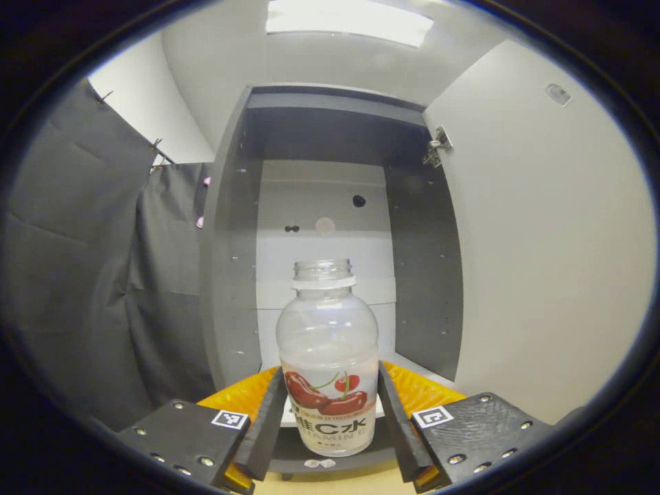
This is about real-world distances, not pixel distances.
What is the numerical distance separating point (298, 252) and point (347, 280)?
0.947 feet

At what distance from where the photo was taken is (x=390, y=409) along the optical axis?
0.082 meters

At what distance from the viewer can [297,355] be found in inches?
3.89

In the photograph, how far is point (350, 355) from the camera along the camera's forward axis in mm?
98

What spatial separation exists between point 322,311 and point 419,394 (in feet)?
0.251

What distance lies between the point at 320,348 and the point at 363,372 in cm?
2.9

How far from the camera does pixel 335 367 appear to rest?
94mm

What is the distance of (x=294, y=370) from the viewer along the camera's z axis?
98 millimetres

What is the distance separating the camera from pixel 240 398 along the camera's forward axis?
87 mm

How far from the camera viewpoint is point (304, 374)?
9.5 cm

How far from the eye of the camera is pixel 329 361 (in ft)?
0.312

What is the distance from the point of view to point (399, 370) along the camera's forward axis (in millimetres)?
115

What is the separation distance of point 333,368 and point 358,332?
0.082ft

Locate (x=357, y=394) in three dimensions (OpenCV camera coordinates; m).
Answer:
(0.015, 0.090, 0.094)

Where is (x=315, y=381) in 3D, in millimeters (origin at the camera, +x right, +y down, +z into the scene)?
(-7, 77, 93)

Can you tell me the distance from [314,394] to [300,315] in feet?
0.171

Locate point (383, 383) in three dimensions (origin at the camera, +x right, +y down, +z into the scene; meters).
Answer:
(0.033, 0.092, 0.105)

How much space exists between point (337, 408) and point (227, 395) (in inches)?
2.41
